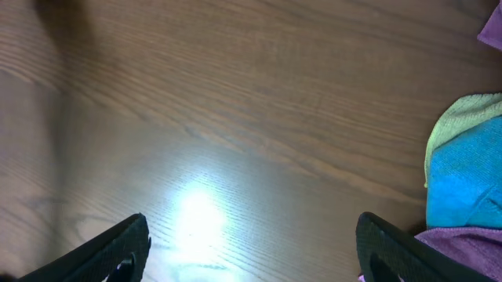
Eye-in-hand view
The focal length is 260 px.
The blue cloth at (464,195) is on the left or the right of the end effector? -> Right, judging by the image.
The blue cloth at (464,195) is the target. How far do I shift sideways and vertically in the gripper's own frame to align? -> Shift 23.3 centimeters to the right and 9.7 centimeters down.
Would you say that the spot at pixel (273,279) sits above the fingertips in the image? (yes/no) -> No.
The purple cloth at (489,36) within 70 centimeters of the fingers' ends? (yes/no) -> Yes
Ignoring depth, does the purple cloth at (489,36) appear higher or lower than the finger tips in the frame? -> The purple cloth at (489,36) is higher in the frame.
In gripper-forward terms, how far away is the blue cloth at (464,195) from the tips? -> Looks like 15.3 centimeters.
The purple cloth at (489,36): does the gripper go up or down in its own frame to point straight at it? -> It's up in the gripper's frame.
